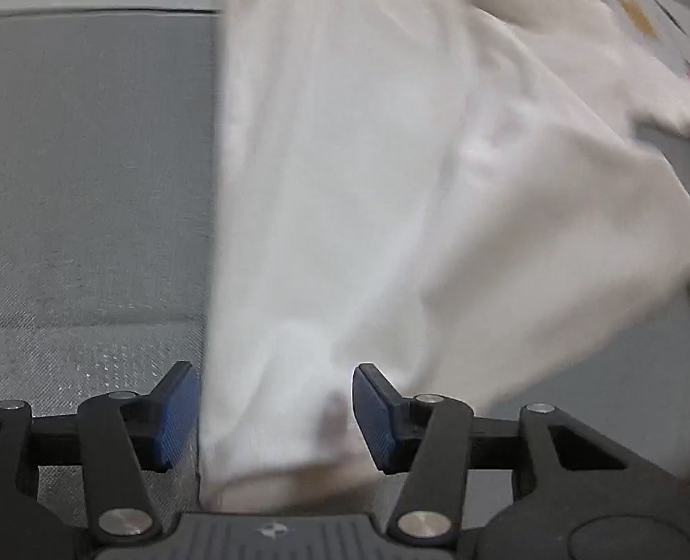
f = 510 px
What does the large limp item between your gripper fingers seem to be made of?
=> It seems to be made of soft, thin fabric.
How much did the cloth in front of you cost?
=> Can't tell from the photo
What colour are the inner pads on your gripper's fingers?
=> Dark blue
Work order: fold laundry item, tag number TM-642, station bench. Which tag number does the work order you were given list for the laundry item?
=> TM-642
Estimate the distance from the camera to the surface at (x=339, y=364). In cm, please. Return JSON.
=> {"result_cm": 23.5}
